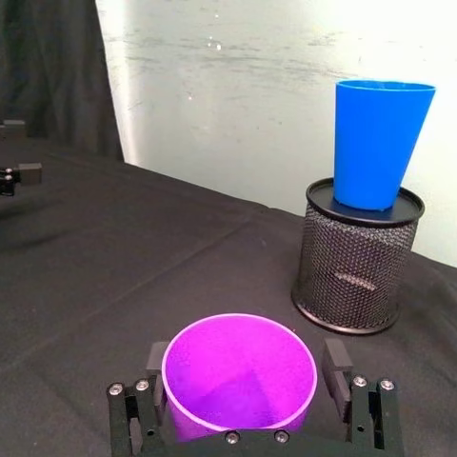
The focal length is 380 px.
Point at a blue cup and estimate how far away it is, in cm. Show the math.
Pixel: (380, 114)
Endpoints: (335, 144), (414, 146)
Apparent span = sqrt((414 - 335)^2 + (146 - 144)^2) = 79 px
Real span: about 5.0 cm
Distance from the camera = focal length * real span / apparent span = 380 * 5.0 / 79 = 24.1 cm
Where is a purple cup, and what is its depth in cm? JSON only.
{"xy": [238, 371], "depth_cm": 16.9}
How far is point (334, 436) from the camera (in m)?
0.21
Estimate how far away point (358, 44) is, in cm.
63.2
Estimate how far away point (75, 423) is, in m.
0.22
